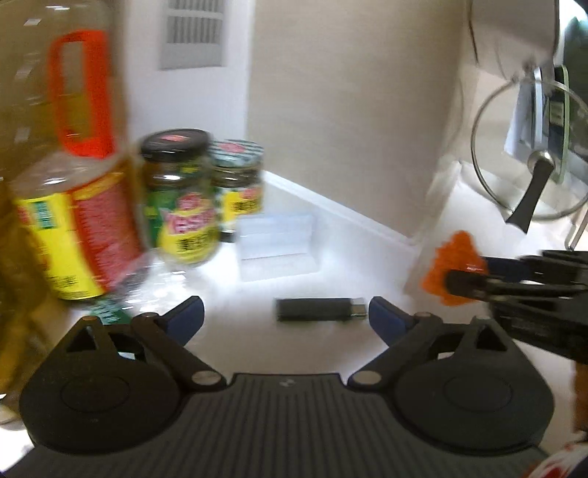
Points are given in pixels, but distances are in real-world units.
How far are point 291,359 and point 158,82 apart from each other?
0.870 feet

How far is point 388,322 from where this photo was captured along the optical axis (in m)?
0.109

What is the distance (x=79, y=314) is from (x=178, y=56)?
0.838ft

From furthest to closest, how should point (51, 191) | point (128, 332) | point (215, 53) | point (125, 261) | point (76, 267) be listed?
1. point (215, 53)
2. point (125, 261)
3. point (76, 267)
4. point (51, 191)
5. point (128, 332)

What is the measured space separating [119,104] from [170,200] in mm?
104

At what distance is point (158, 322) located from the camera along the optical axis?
0.305 feet

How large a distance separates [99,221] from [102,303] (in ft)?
0.252

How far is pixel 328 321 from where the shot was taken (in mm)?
224

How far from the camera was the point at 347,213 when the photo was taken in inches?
10.40

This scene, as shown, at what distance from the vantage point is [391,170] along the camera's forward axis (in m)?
0.221

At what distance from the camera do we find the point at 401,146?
0.206 metres

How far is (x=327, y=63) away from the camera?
0.215m

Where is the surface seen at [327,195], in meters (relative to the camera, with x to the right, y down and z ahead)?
(0.043, -0.041, 0.277)

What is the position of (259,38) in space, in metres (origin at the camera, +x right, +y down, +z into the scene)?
(-0.029, -0.216, 0.246)

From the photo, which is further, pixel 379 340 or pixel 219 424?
pixel 379 340

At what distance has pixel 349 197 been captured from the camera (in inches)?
10.30

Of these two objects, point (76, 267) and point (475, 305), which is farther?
point (475, 305)

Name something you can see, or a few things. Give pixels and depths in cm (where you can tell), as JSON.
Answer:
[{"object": "green label", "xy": [110, 312]}, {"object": "small black stick", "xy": [320, 309], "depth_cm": 22.5}, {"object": "big oil bottle", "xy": [74, 206], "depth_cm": 14.3}, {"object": "clear plastic box", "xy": [276, 239]}, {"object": "glass pot lid", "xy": [529, 161]}]
